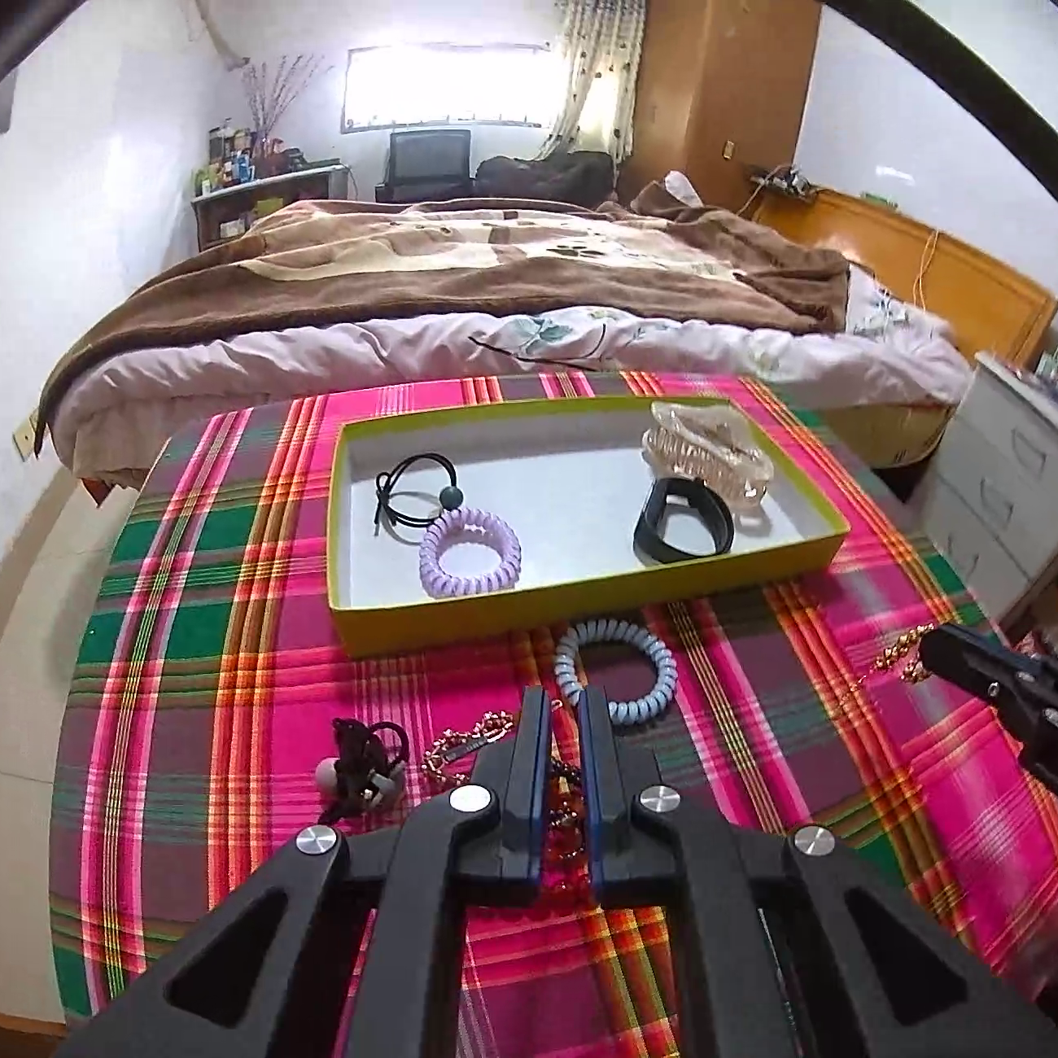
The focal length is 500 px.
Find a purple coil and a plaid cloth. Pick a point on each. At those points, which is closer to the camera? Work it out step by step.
Purple coil: pixel (462, 523), depth ≈ 25.9 cm
Plaid cloth: pixel (214, 677), depth ≈ 18.6 cm
Depths: 18.6 < 25.9
Closer: plaid cloth
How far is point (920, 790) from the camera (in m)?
0.185
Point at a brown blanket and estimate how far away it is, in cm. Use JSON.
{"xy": [318, 262], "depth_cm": 72.2}
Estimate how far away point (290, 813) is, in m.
0.155
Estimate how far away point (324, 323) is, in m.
0.579
